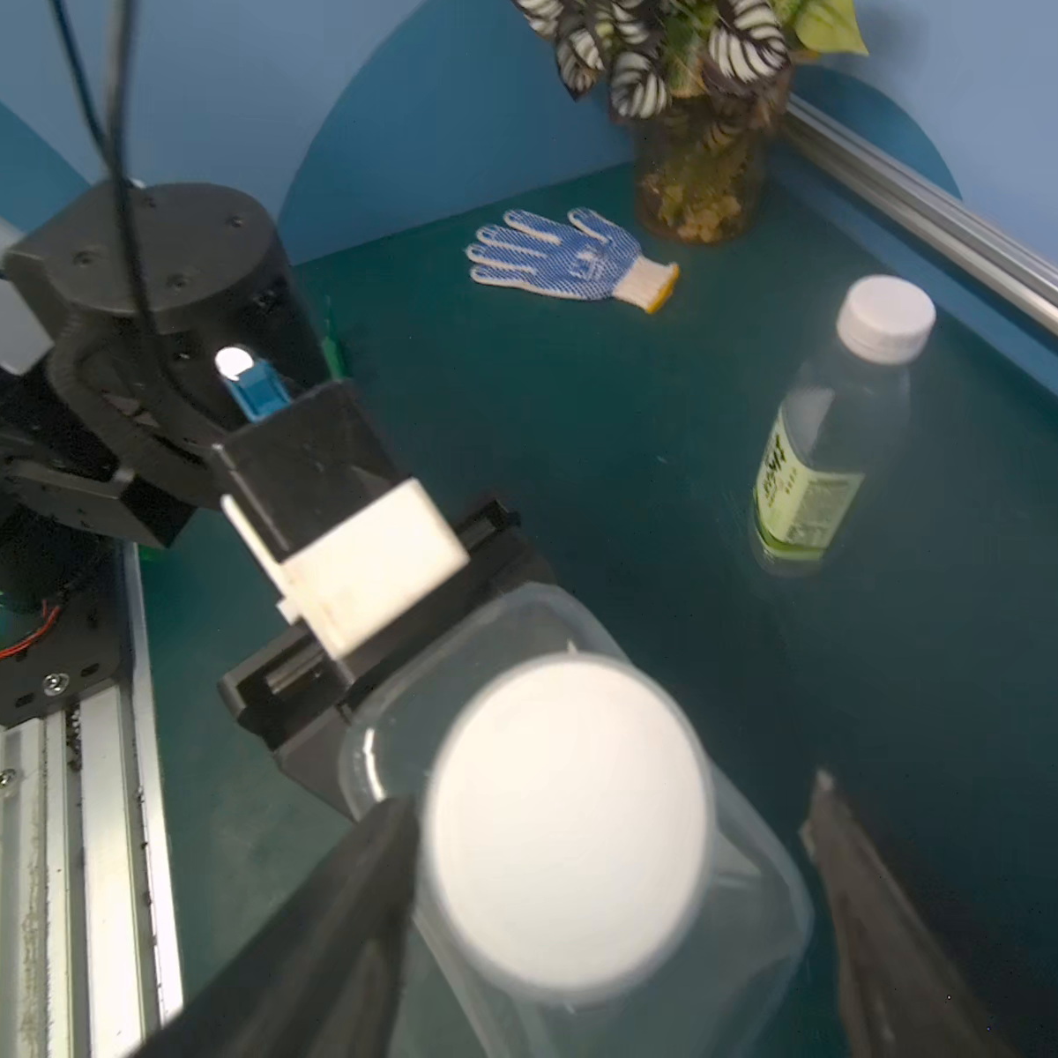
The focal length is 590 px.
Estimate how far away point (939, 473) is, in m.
0.483
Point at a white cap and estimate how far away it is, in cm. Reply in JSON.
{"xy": [884, 324], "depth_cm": 27.7}
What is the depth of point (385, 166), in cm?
63.6
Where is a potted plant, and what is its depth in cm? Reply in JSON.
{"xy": [690, 63], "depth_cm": 46.3}
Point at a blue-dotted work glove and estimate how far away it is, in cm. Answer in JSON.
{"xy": [584, 262], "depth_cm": 63.3}
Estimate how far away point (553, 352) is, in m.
0.562
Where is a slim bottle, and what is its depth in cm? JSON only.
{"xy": [844, 416], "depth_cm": 31.1}
